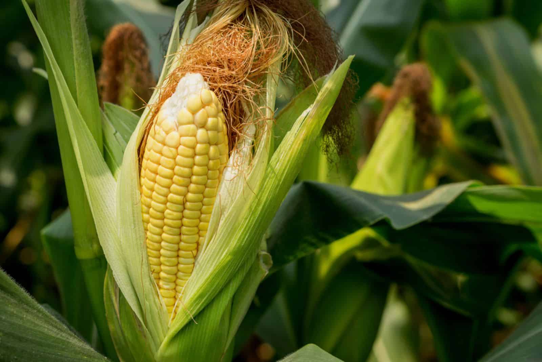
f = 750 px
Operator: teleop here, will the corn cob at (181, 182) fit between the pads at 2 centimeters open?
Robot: no
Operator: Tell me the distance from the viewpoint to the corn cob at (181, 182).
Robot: Maybe 46.4 centimeters.
